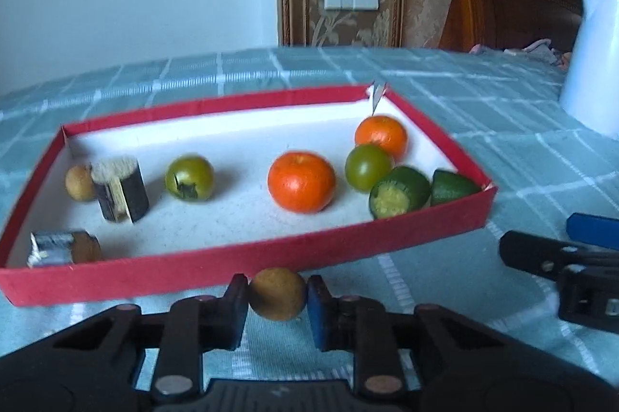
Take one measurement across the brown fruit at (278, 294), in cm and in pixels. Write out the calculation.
Actual span ≈ 2.2 cm
Endpoints: (278, 268), (278, 321)
Span in the image = 321 − 268 = 53 px
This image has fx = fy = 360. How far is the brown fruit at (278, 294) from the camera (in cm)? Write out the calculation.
Depth = focal length × actual span / span in the image = 360 × 2.2 / 53 = 14.9 cm
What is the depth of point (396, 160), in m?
0.276
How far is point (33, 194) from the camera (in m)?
0.219
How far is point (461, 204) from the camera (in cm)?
19.6
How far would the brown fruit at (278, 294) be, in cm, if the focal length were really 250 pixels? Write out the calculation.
Depth = focal length × actual span / span in the image = 250 × 2.2 / 53 = 10.4 cm
